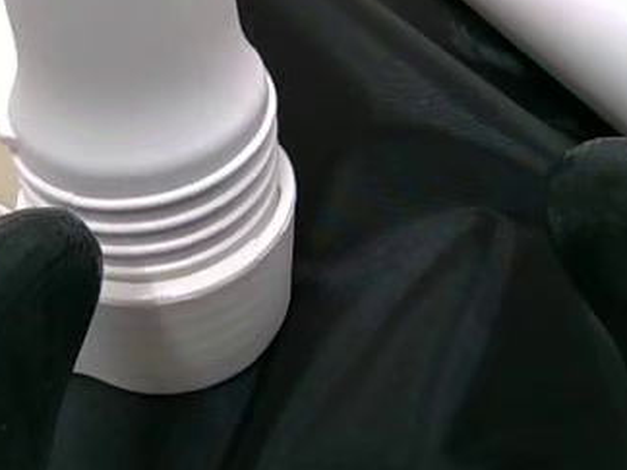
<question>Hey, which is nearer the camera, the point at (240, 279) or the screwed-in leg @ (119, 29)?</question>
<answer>the screwed-in leg @ (119, 29)</answer>
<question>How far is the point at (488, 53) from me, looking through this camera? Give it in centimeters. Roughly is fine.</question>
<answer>22 cm</answer>
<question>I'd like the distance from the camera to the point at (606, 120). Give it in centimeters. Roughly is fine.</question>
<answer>20 cm</answer>
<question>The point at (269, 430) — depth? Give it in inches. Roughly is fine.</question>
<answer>5 in</answer>
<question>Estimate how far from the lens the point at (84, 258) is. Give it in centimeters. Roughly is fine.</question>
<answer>9 cm</answer>
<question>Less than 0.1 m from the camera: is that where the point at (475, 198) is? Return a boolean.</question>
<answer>false</answer>
